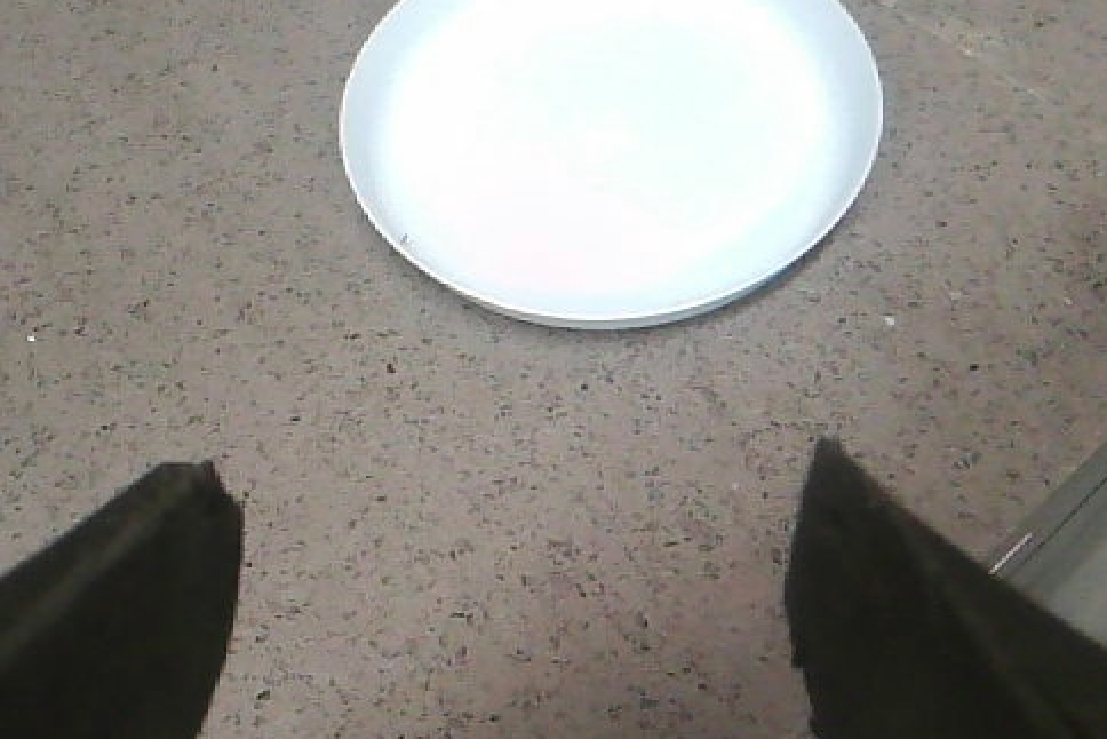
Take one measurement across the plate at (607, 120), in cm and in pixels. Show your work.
Physical size ~ 18.2 cm
Edge pixels: (341, 124), (881, 124)
Size in pixels = 881 - 341 = 540 px
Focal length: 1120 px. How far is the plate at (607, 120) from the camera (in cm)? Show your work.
Distance from the camera = focal length * physical size / size in pixels = 1120 * 18.2 / 540 = 37.7 cm
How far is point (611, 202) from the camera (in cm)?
37.9
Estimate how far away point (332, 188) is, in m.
0.399
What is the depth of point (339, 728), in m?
0.293
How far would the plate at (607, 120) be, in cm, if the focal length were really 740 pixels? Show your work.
Distance from the camera = focal length * physical size / size in pixels = 740 * 18.2 / 540 = 24.9 cm
